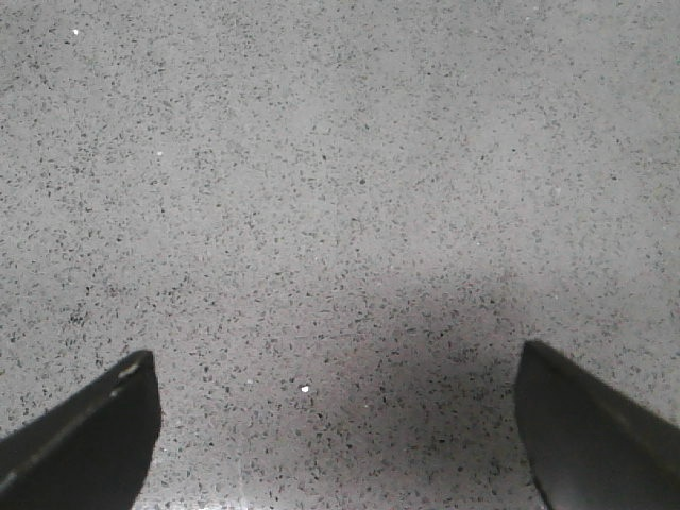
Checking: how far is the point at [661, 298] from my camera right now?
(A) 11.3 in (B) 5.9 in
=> A
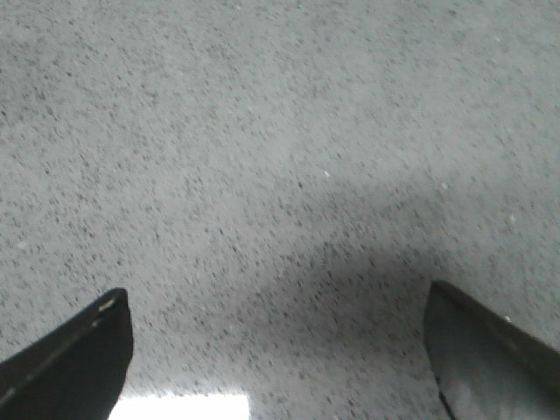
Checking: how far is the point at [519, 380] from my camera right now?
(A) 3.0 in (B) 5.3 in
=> A
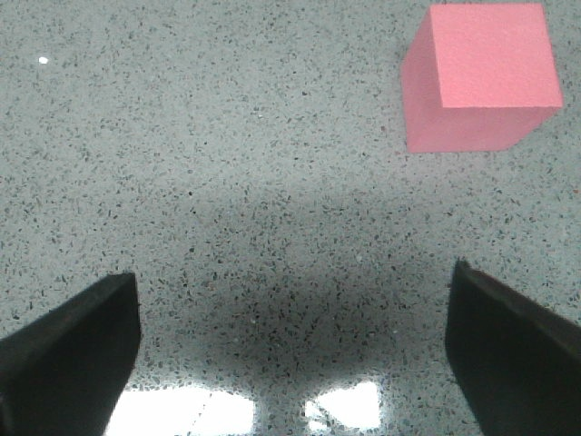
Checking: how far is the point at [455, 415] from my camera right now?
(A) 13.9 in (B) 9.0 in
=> B
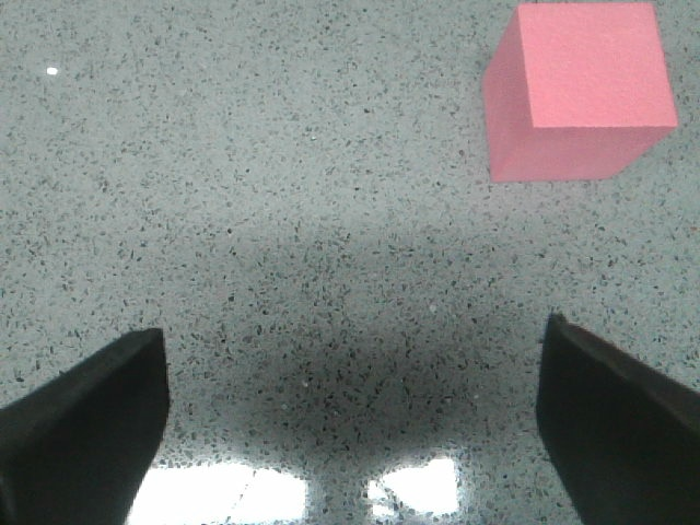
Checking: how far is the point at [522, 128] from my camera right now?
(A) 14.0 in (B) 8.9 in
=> B
